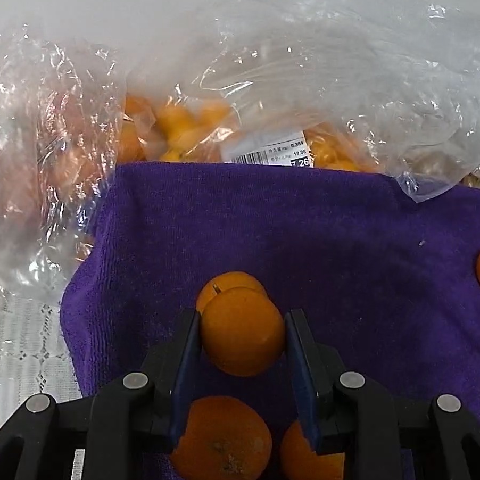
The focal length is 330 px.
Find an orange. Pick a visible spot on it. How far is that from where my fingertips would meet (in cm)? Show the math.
Where the fingertips would meet: at (242, 320), depth: about 13.1 cm
Orange: at (241, 332), depth: about 10.2 cm
Ahead = object depth - fingertip depth = 10.2 - 13.1 = -2.9 cm
Right of the fingertips: about 0.0 cm
Down from the fingertips: about -0.4 cm
Straight-line distance = sqrt(ahead^2 + right^2 + down^2) = sqrt((-2.9)^2 + 0.0^2 + (-0.4)^2) = 2.9 cm
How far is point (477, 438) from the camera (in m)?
0.048
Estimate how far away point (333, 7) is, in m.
0.194
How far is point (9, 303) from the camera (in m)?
0.147
